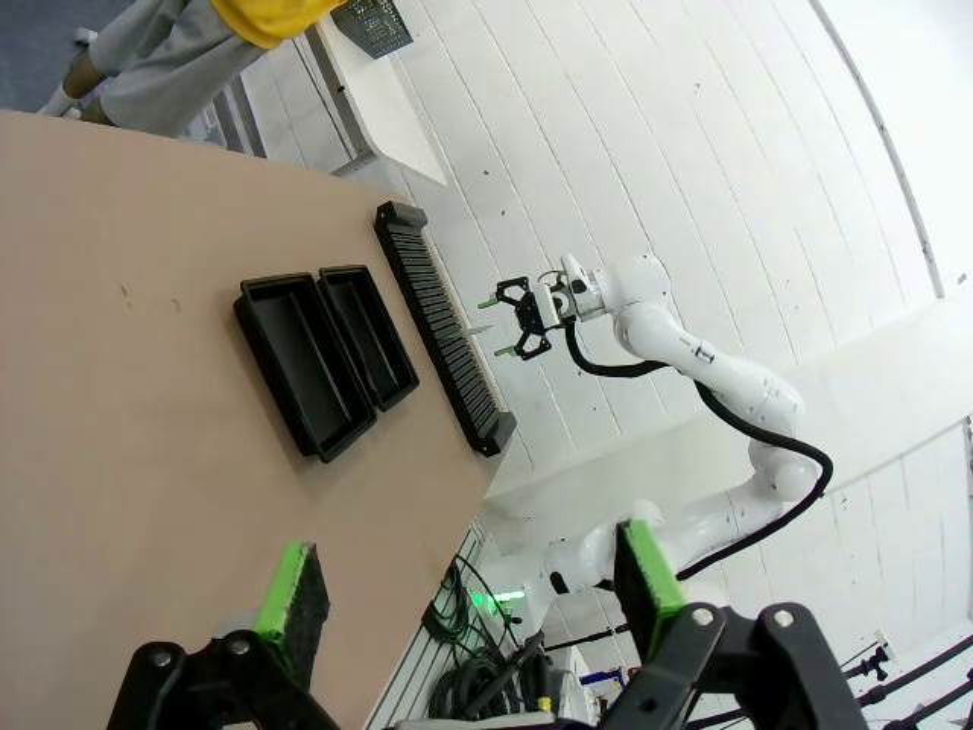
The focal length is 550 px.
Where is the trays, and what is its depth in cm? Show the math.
Pixel: (313, 367)
Opposite edges: (266, 278), (345, 449)
Span in pixels = sqrt((345 - 266)^2 + (449 - 278)^2) = 188 px
True span: about 19.1 cm
Distance = focal length * true span / span in pixels = 550 * 19.1 / 188 = 55.9 cm
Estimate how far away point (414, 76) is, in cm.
200.4
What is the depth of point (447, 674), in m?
0.830
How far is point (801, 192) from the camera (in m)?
1.725
